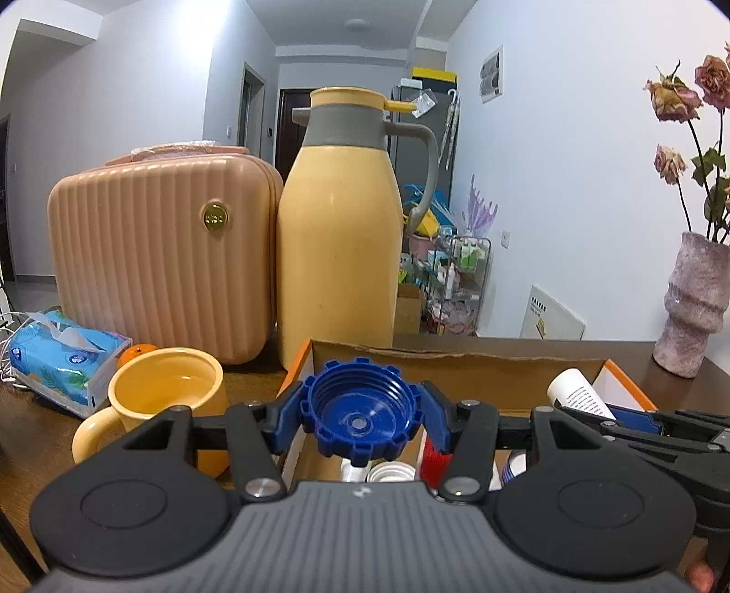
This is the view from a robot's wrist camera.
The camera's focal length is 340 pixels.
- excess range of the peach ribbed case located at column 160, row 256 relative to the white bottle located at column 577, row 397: 134 mm
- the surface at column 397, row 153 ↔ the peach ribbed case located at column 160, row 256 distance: 2677 mm
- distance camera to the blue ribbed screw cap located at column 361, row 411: 145 mm
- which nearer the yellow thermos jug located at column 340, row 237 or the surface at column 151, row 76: the yellow thermos jug located at column 340, row 237
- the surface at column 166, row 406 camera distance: 255 mm
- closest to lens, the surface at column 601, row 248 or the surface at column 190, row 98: the surface at column 601, row 248
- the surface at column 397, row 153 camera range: 2643 mm
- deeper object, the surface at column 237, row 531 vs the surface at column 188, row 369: the surface at column 188, row 369
